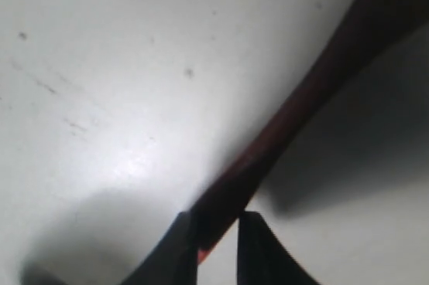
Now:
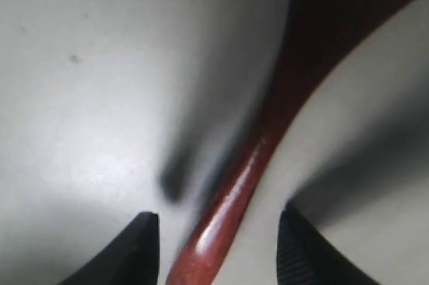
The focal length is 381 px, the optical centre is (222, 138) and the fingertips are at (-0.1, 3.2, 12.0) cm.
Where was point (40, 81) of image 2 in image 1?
[151, 86]
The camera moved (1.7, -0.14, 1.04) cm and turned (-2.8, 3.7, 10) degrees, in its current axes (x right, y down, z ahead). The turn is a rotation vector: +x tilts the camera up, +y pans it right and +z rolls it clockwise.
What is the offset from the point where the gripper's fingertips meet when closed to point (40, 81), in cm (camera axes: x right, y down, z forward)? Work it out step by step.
Same point in image 1: (151, 86)
Lens distortion: small
With the camera's turn undone = (151, 86) rotated by (2.8, -3.7, -10) degrees = (115, 82)
Parallax in x = 115 - 40 = 75 px
Pixels from centre = 115 - 222 = -107 px
Depth = (focal length * move right - pixels from centre * move ahead) / parallax = (381 * 1.7 - (-107) * 1.04) / 75 = (647.7 - (-111.28)) / 75 = 758.98 / 75 = 10.1 cm
Right of the camera = (x - centre x) * depth / focal length = (40 - 222) * 10.1 / 381 = -4.8 cm
Down from the camera = (y - centre y) * depth / focal length = (81 - 138) * 10.1 / 381 = -1.5 cm
From the fingertips = (right, down, depth) - fingertips = (-4.8, -1.5, 10.1) - (-0.1, 3.2, 12.0) = (-4.7, -4.7, -1.9) cm
Between the fingers? no
